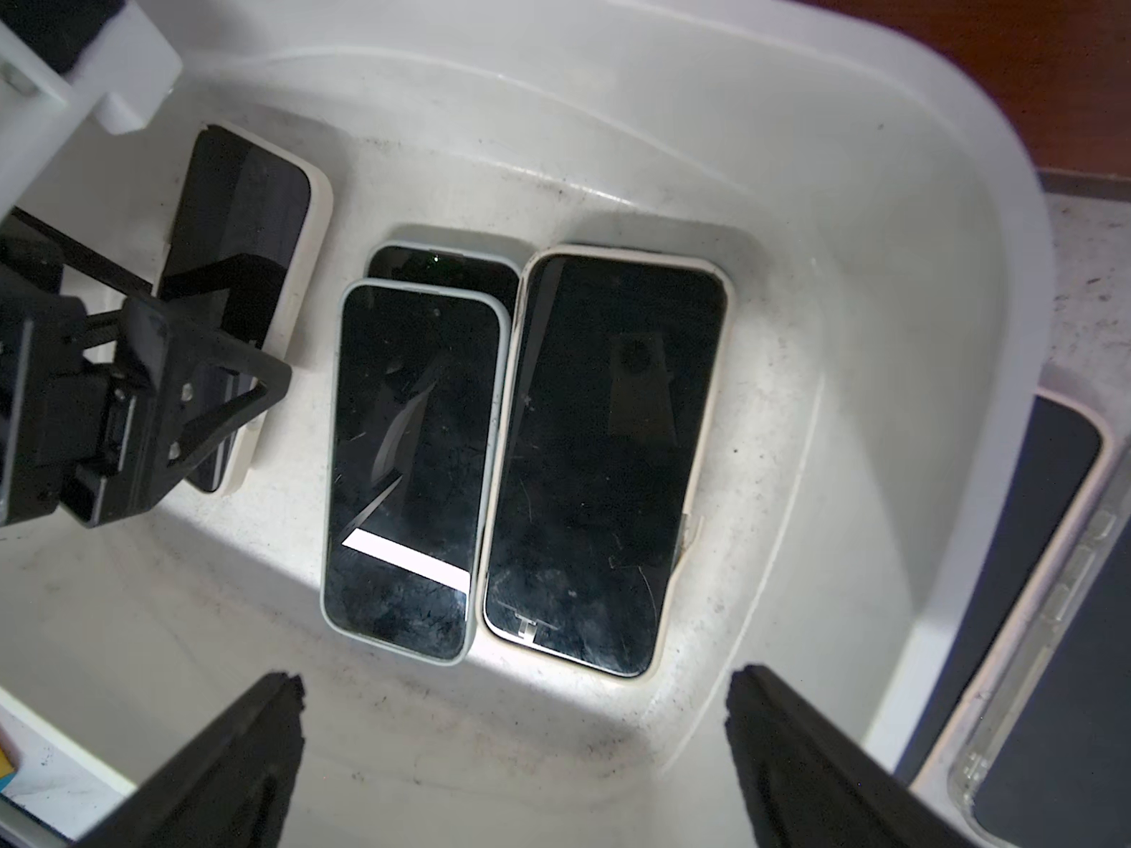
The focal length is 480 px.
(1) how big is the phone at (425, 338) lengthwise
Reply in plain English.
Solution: The length of the phone at (425, 338) is about 152 mm.
